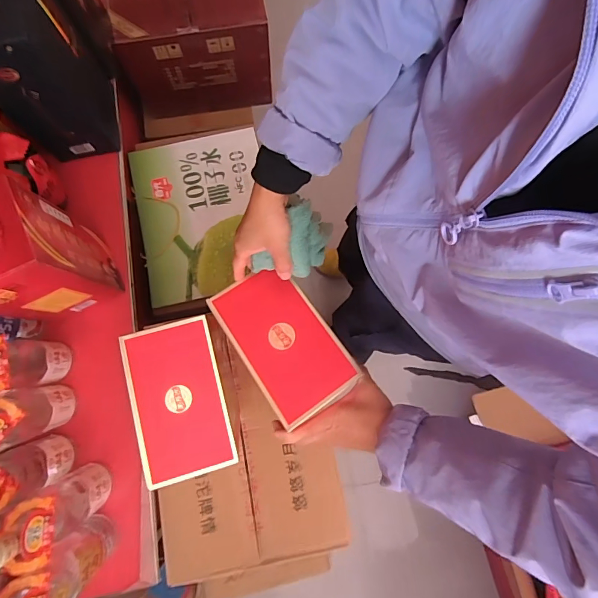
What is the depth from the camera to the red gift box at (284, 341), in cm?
48.0
